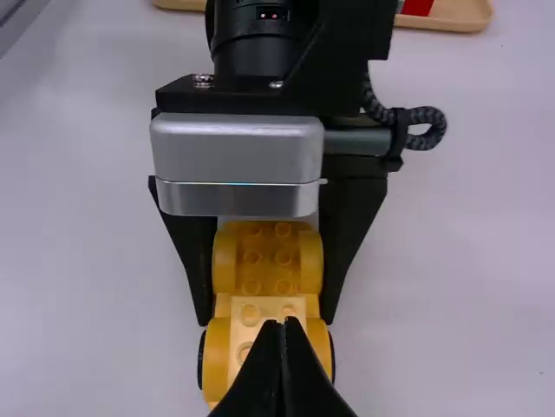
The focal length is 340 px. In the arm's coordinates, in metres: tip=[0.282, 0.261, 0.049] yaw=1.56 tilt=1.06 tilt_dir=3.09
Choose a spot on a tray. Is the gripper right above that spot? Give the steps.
Tray: at (449, 15)
Going straight down, the gripper lands at: (269, 385)
Error right in the picture ≈ 0.192 m
Error up in the picture ≈ 0.363 m
Picture right, in the arm's axes = (cos(yaw), sin(yaw)) = (cos(1.56), sin(1.56)) = (0.011, 1.000)
Picture up, in the arm's axes = (-sin(yaw), cos(yaw)) = (-1.000, 0.011)
Move = error right × picture right + error up × picture up = 0.192 × (0.011, 1.000) + 0.363 × (-1.000, 0.011) = (-0.361, 0.196) m
New position = tip + move = (0.282, 0.261) + (-0.361, 0.196) = (-0.079, 0.457) m
Distance to move = √((-0.361)² + 0.196²) = 0.411 m
Lined up (within 0.02 m)? 0.411 ≥ 0.02, so no
